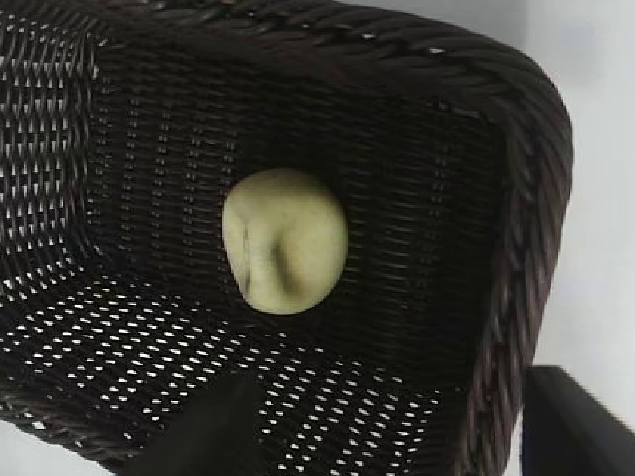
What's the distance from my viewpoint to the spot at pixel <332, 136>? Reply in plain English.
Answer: It's roughly 339 mm from the lens.
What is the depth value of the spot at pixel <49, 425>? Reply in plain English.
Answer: Maybe 331 mm.
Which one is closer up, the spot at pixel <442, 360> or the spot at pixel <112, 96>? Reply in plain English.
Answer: The spot at pixel <442, 360>.
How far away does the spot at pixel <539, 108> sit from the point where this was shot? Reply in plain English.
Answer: Depth: 199 mm.
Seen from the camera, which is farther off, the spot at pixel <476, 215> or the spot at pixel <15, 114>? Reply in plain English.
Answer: Probably the spot at pixel <15, 114>.
